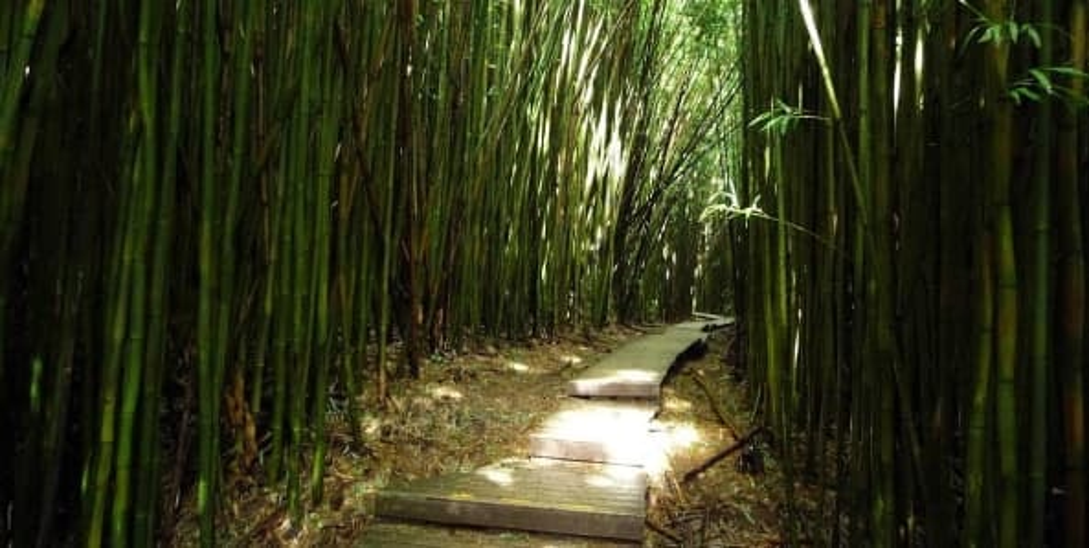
What is the depth value of the wooden plank at x=529, y=499? Roughly is fine. Write numbers in words.
three hundred twenty centimetres
How big is the wooden plank at x=529, y=499 along its longest side? Roughly is fine. Write numbers in words.
one hundred centimetres
